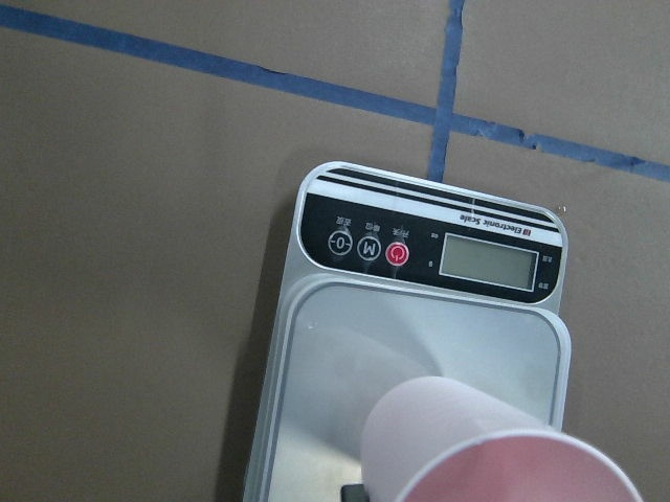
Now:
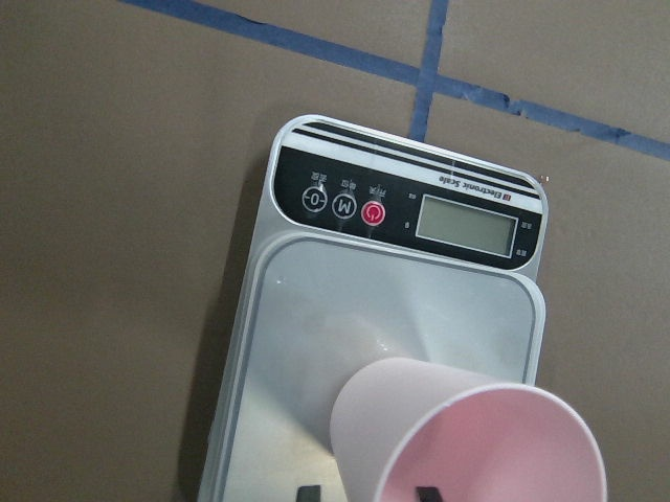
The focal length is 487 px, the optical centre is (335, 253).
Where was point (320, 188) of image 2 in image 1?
[345, 232]
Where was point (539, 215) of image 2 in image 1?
[559, 248]
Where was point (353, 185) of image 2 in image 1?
[377, 227]
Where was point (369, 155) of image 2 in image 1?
[391, 197]
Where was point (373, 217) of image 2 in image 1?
[397, 257]
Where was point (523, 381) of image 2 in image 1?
[551, 415]
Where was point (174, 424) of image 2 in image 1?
[209, 467]
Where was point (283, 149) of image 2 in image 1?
[308, 195]
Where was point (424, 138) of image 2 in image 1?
[443, 176]
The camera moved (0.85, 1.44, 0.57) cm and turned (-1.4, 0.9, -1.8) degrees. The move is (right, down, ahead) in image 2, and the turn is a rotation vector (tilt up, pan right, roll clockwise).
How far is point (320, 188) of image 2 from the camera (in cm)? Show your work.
Same point in image 1: (345, 232)
Lens distortion: small
Corrected for the turn = (345, 232) rotated by (1.4, -0.9, 1.8) degrees = (338, 220)
Disparity in y = 220 - 188 = 32 px
Pixels from centre = 220 - 253 = -33 px
Depth = (focal length * move down - pixels from centre * move ahead) / disparity = (487 * 1.44 - (-33) * 0.57) / 32 = (701.28 - (-18.81)) / 32 = 720.09 / 32 = 22.5 cm
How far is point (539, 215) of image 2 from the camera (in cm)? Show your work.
Same point in image 1: (559, 248)
Lens distortion: small
Corrected for the turn = (559, 248) rotated by (1.4, -0.9, 1.8) degrees = (550, 243)
Disparity in y = 243 - 215 = 28 px
Pixels from centre = 243 - 253 = -10 px
Depth = (focal length * move down - pixels from centre * move ahead) / disparity = (487 * 1.44 - (-10) * 0.57) / 28 = (701.28 - (-5.7)) / 28 = 706.98 / 28 = 25.2 cm
